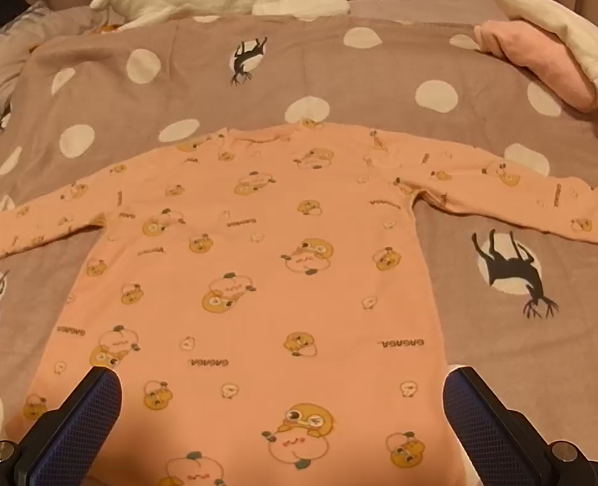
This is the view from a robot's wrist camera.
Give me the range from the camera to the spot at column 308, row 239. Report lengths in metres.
0.364
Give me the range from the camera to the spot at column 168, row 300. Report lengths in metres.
0.328
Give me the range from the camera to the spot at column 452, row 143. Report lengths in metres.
0.453
